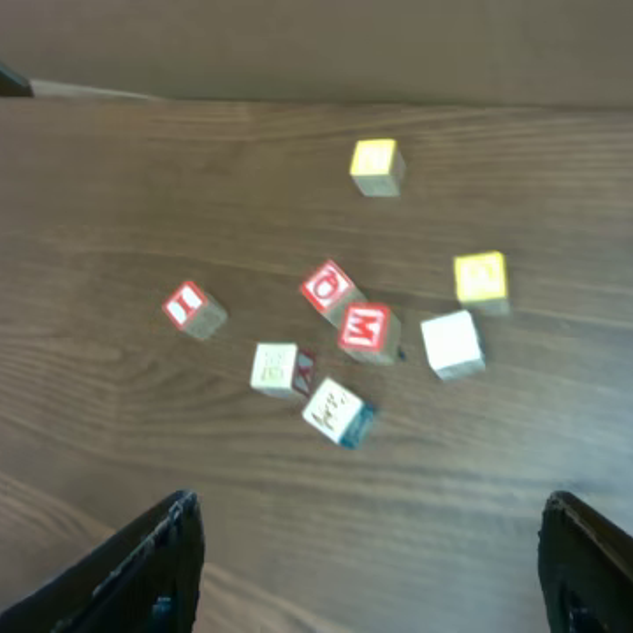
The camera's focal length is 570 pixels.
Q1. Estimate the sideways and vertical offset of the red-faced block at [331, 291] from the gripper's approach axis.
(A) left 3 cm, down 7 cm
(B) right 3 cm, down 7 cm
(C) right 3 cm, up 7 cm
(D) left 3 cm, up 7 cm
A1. (A) left 3 cm, down 7 cm

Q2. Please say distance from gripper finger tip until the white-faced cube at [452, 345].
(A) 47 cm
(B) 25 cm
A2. (B) 25 cm

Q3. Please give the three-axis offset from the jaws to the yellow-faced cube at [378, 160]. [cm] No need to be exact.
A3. Right 1 cm, up 0 cm, forward 35 cm

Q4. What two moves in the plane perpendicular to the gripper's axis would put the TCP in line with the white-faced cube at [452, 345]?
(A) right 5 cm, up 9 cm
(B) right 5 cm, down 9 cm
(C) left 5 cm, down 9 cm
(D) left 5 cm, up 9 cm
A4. (B) right 5 cm, down 9 cm

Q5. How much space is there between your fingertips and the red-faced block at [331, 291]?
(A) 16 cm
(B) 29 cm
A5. (B) 29 cm

